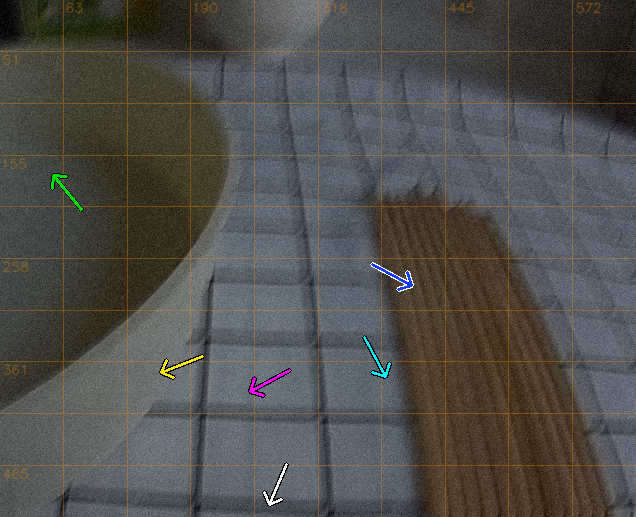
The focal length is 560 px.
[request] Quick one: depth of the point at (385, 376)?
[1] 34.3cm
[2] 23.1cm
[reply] 2
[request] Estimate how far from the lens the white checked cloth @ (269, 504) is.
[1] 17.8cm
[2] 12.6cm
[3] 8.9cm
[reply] 1
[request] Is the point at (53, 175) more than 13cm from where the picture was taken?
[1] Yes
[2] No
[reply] 1
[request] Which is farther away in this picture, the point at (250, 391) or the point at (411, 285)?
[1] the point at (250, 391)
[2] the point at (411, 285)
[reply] 2
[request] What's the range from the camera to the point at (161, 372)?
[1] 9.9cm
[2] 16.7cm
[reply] 2
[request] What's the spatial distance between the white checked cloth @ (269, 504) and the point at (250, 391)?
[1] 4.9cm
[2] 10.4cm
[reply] 1
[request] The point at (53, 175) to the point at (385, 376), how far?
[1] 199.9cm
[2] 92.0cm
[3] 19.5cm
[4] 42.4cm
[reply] 3
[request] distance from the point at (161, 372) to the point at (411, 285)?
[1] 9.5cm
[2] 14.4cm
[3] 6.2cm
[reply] 2
